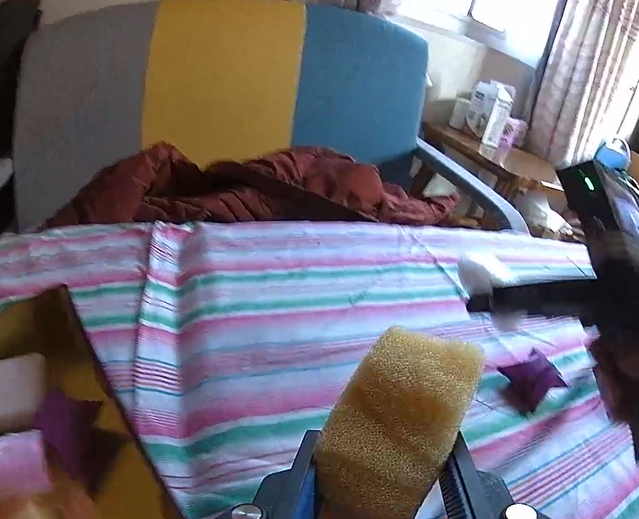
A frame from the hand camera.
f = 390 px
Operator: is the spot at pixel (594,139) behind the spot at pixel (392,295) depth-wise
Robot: Yes
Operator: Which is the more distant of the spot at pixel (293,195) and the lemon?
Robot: I can't see the lemon here.
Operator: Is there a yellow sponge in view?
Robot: Yes
